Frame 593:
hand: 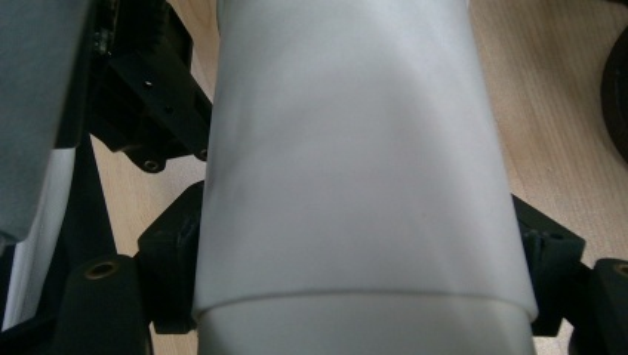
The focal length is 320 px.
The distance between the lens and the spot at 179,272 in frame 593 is 6.6 centimetres.
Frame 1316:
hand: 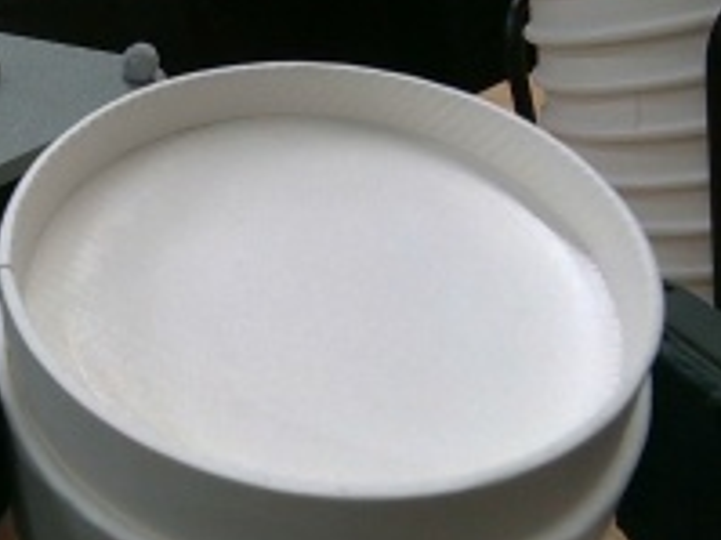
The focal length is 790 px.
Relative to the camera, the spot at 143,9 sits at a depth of 117.0 centimetres.
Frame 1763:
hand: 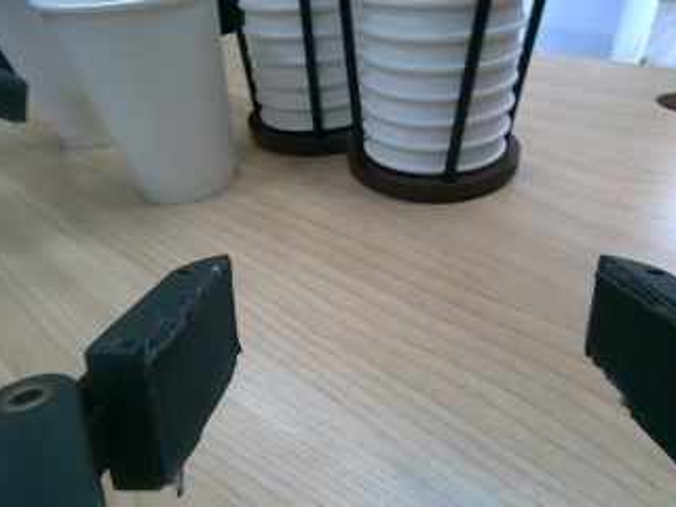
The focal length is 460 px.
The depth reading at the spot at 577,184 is 25.8 centimetres.
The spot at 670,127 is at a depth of 30.3 centimetres.
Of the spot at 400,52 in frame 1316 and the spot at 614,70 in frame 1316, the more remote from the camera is the spot at 400,52 in frame 1316.
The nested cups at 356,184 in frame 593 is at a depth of 5.5 centimetres.
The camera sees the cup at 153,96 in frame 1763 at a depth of 23.9 centimetres.
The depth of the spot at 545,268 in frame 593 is 6.7 centimetres.
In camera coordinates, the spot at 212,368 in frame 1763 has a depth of 8.5 centimetres.
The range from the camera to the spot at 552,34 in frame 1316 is 24.8 centimetres.
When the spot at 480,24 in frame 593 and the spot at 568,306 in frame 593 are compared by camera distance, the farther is the spot at 480,24 in frame 593.
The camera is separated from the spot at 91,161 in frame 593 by 21.9 centimetres.
